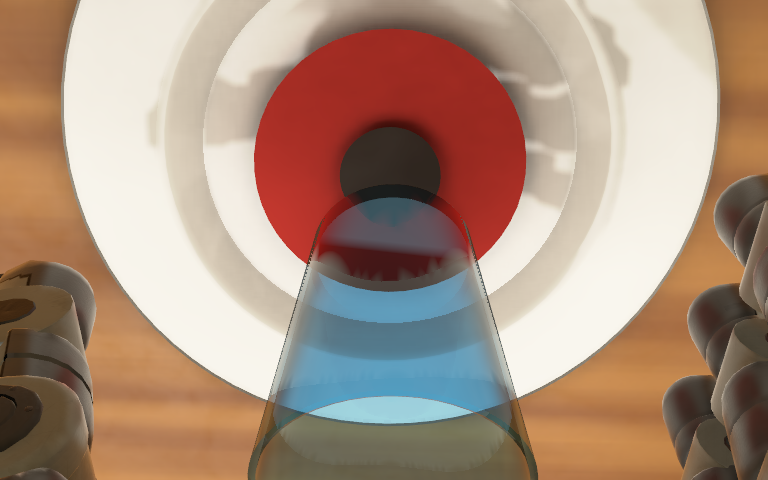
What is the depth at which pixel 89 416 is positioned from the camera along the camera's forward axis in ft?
0.37

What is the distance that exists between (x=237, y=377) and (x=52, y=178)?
122mm

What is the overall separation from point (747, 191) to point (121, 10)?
8.24 inches

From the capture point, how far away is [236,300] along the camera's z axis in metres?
0.26

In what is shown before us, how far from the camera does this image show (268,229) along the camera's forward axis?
0.855 feet

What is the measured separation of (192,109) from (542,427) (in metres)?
0.24

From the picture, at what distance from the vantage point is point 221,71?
0.23m

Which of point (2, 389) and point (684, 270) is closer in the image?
point (2, 389)

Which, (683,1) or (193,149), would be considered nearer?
(683,1)

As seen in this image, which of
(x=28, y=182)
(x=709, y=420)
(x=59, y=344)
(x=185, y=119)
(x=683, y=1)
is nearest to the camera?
(x=59, y=344)

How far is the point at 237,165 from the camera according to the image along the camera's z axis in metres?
0.25

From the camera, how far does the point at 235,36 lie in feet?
0.74

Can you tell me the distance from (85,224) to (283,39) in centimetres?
11.3

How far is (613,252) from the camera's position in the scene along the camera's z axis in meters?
0.25

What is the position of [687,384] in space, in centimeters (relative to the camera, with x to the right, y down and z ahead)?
(8.7, 4.1, 16.6)

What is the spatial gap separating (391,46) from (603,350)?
0.600 ft

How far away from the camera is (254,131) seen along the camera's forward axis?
243 millimetres

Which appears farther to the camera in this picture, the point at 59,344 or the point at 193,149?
the point at 193,149

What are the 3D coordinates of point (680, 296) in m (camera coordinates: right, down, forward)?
(0.142, 0.027, 0.280)

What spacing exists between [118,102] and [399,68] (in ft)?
0.36

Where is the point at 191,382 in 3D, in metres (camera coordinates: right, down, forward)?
(-0.099, 0.073, 0.301)

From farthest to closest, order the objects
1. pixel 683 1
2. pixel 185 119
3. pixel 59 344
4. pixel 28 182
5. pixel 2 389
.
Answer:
pixel 28 182 → pixel 185 119 → pixel 683 1 → pixel 59 344 → pixel 2 389

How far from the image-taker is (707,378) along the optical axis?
6.56 inches
